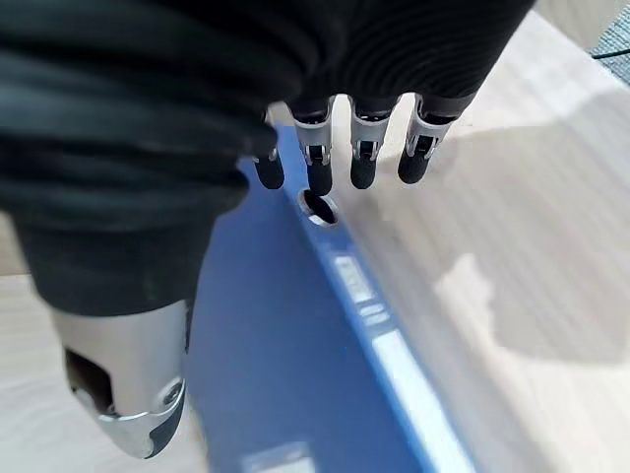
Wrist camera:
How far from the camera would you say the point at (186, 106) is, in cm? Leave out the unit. 4.6
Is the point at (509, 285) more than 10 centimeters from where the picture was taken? Yes.
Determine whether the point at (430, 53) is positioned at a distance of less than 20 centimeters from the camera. Yes.
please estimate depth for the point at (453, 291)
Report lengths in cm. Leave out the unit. 19.8
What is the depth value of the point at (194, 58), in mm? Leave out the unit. 44
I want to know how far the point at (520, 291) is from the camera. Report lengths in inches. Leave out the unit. 6.9
